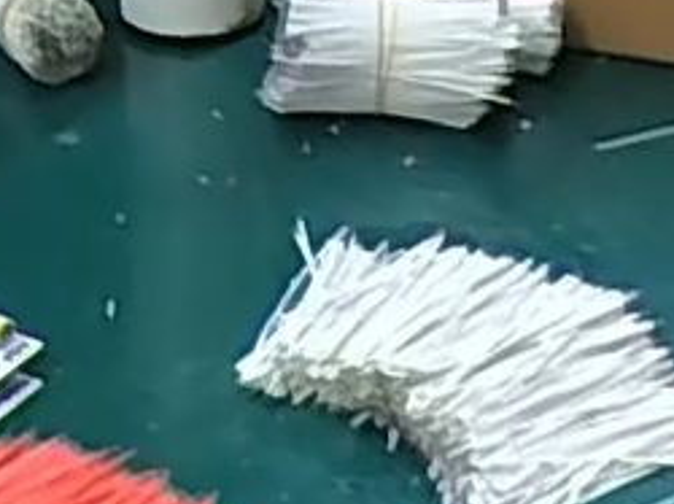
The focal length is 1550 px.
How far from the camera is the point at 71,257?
531mm

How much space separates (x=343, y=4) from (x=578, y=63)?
4.61 inches

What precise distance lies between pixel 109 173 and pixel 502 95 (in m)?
0.153

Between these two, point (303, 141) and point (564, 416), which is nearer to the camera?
point (564, 416)

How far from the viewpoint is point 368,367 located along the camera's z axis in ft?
1.452

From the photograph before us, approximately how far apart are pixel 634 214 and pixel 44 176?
220 mm

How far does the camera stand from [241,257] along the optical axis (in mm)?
534

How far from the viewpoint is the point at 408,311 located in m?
0.478

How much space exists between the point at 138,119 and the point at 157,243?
0.105 meters

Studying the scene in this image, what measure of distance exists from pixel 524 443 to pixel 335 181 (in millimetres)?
188

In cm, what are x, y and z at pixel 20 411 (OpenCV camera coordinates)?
(-9.2, 4.6, 45.1)

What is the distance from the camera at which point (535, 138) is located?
23.82 inches

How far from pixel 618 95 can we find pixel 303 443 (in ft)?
0.849

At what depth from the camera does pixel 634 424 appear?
0.438m

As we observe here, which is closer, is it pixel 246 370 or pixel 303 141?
pixel 246 370

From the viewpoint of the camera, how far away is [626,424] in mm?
438

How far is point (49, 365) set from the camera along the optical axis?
46.9 centimetres

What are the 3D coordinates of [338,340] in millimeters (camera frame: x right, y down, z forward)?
(0, 26, 463)

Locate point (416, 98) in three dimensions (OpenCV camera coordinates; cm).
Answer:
(3.1, -6.0, 60.3)

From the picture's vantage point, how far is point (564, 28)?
2.161ft

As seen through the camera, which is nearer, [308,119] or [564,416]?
[564,416]
